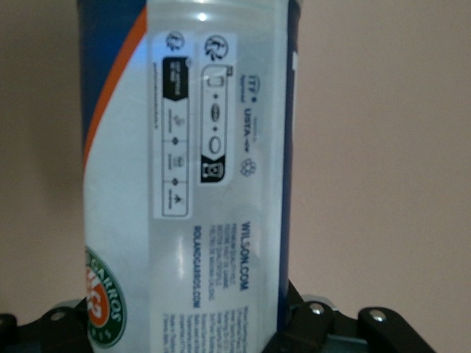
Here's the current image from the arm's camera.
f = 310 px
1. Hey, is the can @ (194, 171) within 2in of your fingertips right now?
no
